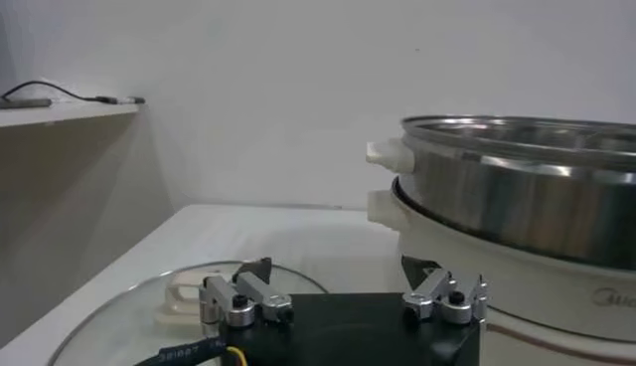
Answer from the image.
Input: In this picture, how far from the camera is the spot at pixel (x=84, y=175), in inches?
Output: Somewhere near 29.8 in.
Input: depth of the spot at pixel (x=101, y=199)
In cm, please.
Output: It's roughly 77.1 cm from the lens.
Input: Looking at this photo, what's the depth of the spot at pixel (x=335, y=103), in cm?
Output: I'd estimate 66.3 cm.
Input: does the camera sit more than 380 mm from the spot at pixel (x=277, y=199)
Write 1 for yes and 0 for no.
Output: 1
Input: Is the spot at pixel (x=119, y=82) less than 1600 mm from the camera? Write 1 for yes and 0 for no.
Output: 1
